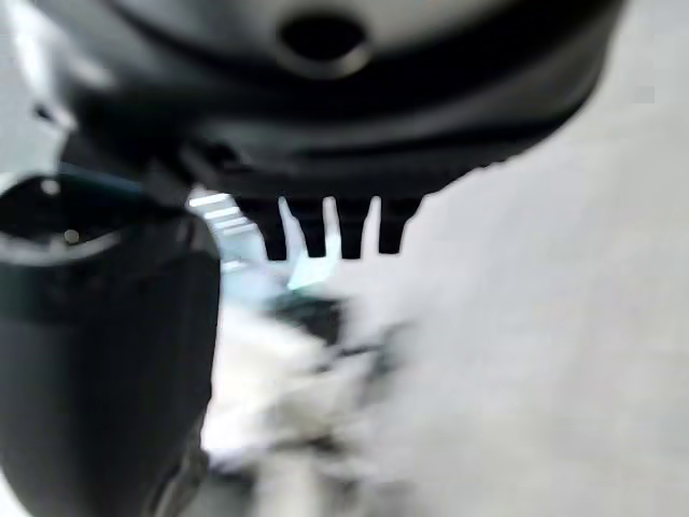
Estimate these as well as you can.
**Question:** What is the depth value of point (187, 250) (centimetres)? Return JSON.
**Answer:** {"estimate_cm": 6.5}

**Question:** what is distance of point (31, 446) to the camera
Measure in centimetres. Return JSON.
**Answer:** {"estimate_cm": 5.6}

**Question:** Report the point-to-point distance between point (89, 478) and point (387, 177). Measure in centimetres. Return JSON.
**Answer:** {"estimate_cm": 8.2}

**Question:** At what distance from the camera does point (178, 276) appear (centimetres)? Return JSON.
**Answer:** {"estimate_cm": 6.4}

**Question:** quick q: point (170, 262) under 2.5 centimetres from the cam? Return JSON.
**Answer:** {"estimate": false}

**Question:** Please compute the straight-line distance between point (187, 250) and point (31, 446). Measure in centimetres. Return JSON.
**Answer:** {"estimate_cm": 4.3}

